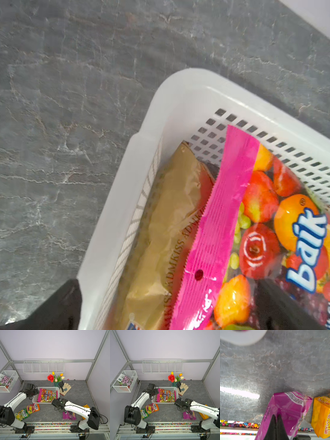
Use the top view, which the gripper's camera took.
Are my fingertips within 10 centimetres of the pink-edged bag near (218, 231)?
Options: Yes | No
Yes
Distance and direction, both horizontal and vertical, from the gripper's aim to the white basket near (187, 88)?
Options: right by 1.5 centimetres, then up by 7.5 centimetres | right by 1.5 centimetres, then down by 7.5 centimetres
right by 1.5 centimetres, then up by 7.5 centimetres
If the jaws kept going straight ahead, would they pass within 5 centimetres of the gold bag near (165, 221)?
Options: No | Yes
Yes
